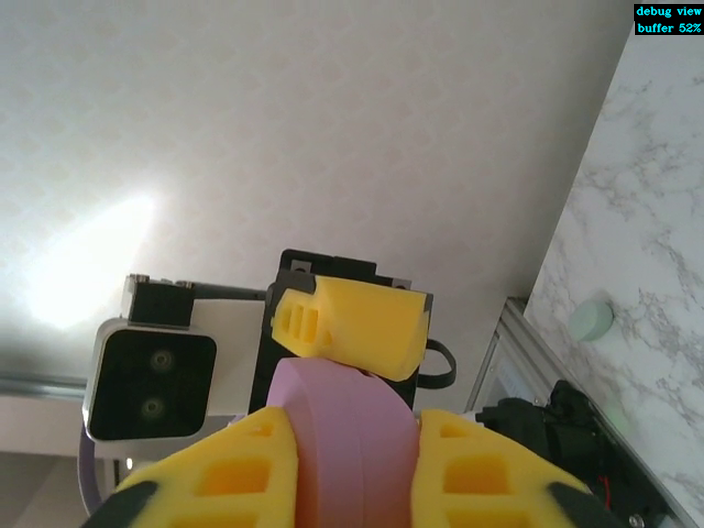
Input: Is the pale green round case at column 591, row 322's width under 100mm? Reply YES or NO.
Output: YES
